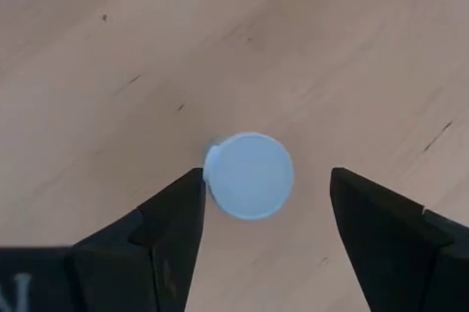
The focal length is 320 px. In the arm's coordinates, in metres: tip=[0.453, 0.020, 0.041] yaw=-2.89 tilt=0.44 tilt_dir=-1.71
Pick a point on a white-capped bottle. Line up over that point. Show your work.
White-capped bottle: pixel (250, 175)
Going straight down, the gripper lands at: (265, 190)
Offset right in the picture ≈ -0.009 m
Offset up in the picture ≈ 0.006 m
Picture right, in the arm's axes = (cos(yaw), sin(yaw)) = (cos(-2.89), sin(-2.89)) = (-0.969, -0.249)
Picture up, in the arm's axes = (-sin(yaw), cos(yaw)) = (0.249, -0.969)
Move = offset right × picture right + offset up × picture up = -0.009 × (-0.969, -0.249) + 0.006 × (0.249, -0.969) = (0.010, -0.004) m
Target = tip + move = (0.453, 0.020) + (0.010, -0.004) = (0.463, 0.016) m
Distance to move = √(0.010² + (-0.004)²) = 0.011 m
Lined up before moving (within 0.02 m)? 0.011 < 0.02, so yes
